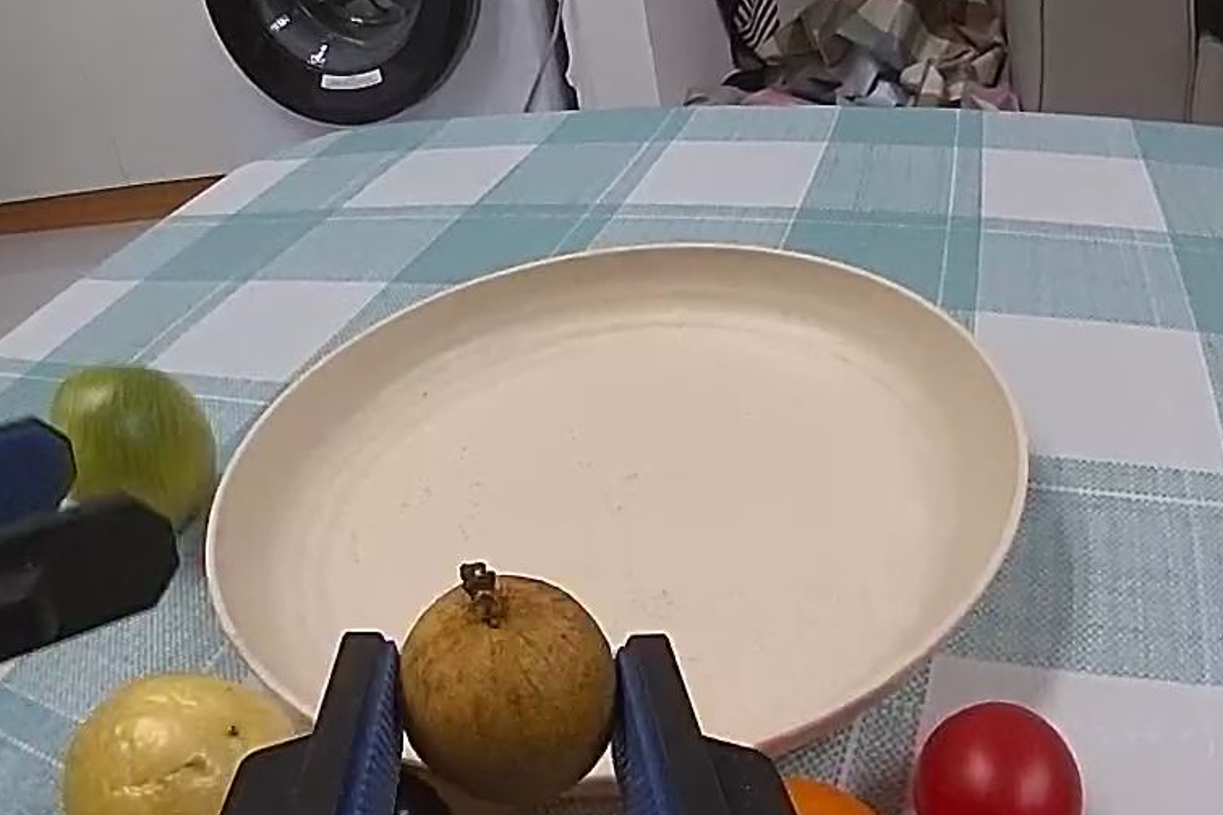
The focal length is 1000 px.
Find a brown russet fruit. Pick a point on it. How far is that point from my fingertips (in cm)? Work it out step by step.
Where the fingertips would meet: pixel (511, 702), depth ~ 12.9 cm
Brown russet fruit: pixel (506, 684), depth ~ 10.9 cm
Ahead = object depth - fingertip depth = 10.9 - 12.9 = -2.0 cm
Right of the fingertips ~ -0.1 cm
Down from the fingertips ~ -0.8 cm
Distance = sqrt(ahead**2 + right**2 + down**2) = sqrt((-2.0)**2 + (-0.1)**2 + (-0.8)**2) = 2.2 cm
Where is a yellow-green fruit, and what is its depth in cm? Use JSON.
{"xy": [164, 763], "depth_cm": 14.8}
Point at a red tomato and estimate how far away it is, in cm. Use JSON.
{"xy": [998, 791], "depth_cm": 13.6}
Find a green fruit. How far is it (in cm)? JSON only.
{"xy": [132, 435], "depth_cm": 26.0}
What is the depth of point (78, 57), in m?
1.709
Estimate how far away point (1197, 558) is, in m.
0.189
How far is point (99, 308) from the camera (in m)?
0.449
